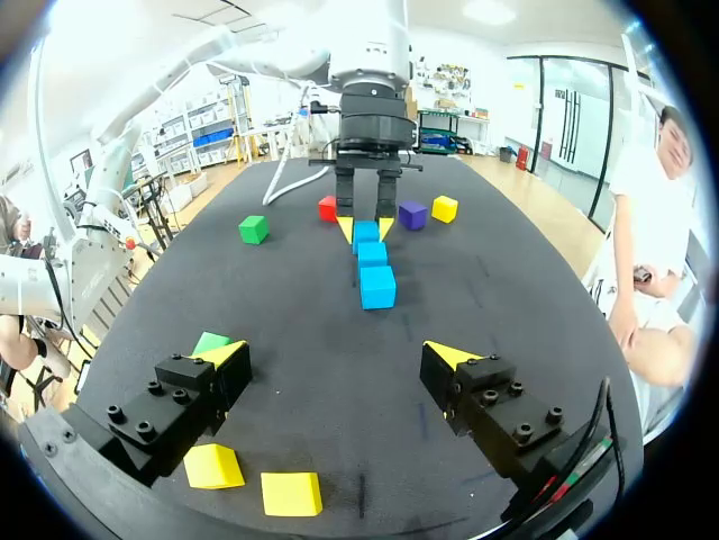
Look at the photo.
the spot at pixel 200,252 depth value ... 32.3 cm
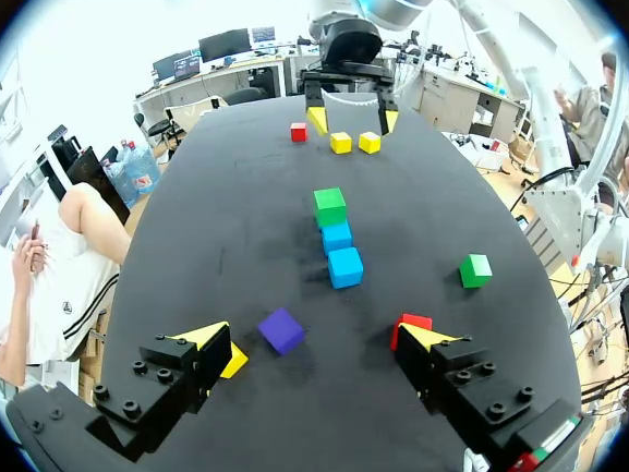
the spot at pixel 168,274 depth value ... 25.9 cm
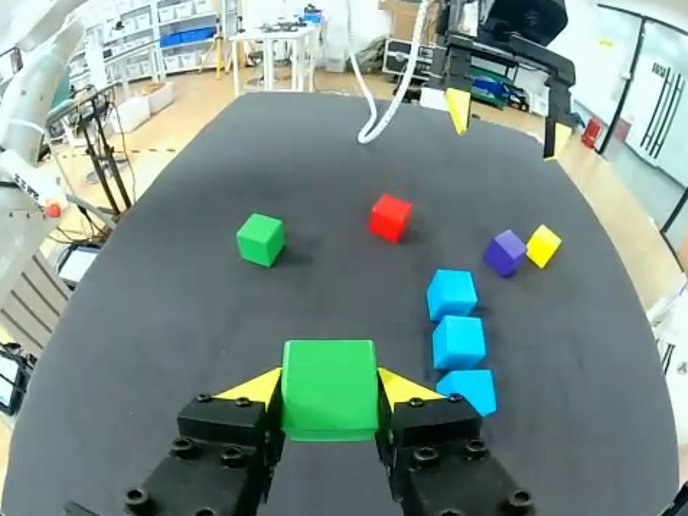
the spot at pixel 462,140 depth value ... 48.0 cm
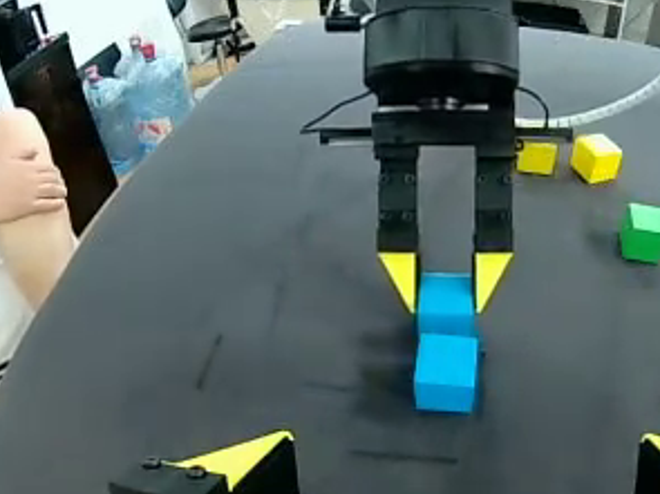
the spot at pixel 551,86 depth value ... 49.1 cm
